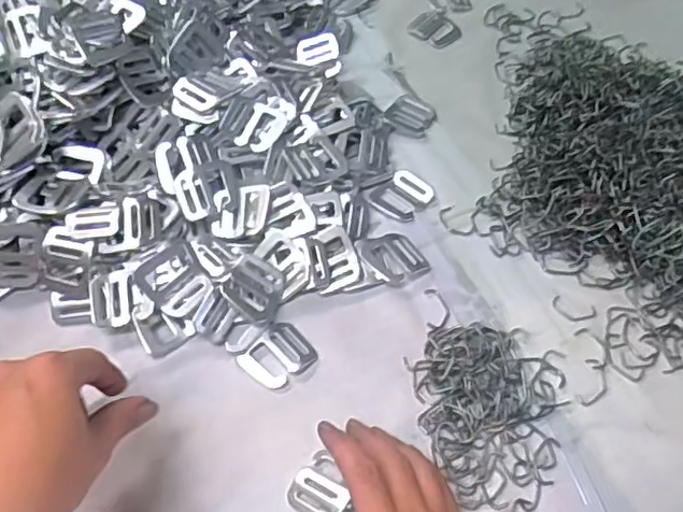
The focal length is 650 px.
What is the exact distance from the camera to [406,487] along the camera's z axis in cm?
36.4

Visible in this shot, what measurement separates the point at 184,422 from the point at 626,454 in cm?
29.0

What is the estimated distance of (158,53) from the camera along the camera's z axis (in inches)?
19.76

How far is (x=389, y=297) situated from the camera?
0.475 m

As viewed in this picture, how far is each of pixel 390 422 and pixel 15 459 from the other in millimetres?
233

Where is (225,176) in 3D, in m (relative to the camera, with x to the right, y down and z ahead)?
(-0.088, -0.060, 0.488)

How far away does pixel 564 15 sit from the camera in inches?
26.63

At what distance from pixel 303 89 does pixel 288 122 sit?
0.043 meters

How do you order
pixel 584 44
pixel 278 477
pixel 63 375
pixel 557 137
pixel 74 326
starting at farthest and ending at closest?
pixel 584 44, pixel 557 137, pixel 74 326, pixel 278 477, pixel 63 375

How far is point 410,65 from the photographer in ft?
2.057

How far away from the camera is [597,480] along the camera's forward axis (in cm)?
41.8

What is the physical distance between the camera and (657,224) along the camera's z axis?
1.600 ft

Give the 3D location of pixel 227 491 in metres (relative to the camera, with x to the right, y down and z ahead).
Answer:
(-0.070, 0.144, 0.394)

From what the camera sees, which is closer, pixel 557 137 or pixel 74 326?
pixel 74 326

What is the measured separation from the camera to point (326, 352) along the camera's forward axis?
1.477 ft

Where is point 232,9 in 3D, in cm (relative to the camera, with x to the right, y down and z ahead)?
(-9.8, -22.2, 57.8)

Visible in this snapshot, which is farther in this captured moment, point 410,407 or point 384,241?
point 384,241

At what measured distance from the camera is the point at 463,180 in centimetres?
54.4

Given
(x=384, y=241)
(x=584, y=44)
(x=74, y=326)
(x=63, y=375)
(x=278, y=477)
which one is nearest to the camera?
(x=63, y=375)

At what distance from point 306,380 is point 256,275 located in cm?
8.3

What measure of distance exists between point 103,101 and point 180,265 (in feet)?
0.473

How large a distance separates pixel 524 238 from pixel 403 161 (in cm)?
11.9

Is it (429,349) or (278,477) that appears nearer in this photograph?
(278,477)
